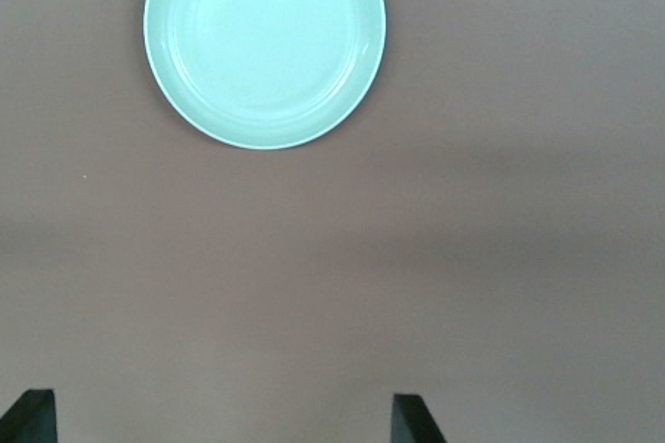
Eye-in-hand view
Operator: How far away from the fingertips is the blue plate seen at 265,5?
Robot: 388 millimeters
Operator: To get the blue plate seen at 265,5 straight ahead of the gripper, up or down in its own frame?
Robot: up
